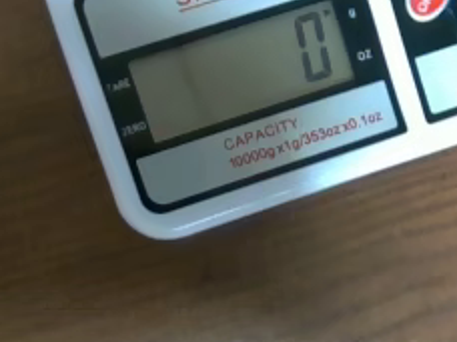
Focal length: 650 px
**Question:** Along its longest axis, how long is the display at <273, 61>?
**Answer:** Probably 2.0 inches.

